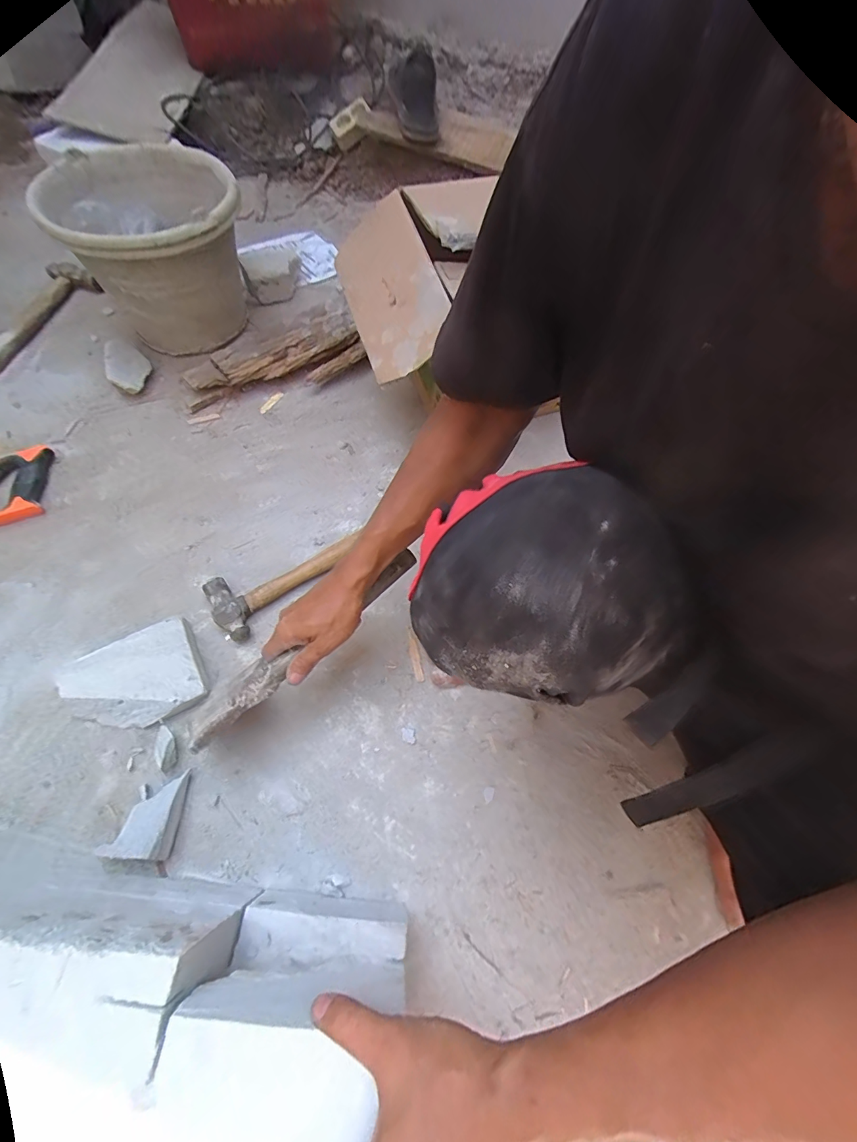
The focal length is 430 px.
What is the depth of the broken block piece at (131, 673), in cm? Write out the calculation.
Endpoints: (59, 696), (193, 636)
True span ≈ 18.7 cm
Span in pixels = √((193 − 59)² + (696 − 636)²) = 147 px
Depth = focal length × true span ÷ span in pixels = 430 × 18.7 ÷ 147 = 54.7 cm
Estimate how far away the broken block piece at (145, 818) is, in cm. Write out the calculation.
Endpoints: (189, 769), (109, 861)
True span ≈ 13.6 cm
Span in pixels = √((189 − 109)² + (861 − 769)²) = 122 px
Depth = focal length × true span ÷ span in pixels = 430 × 13.6 ÷ 122 = 47.9 cm
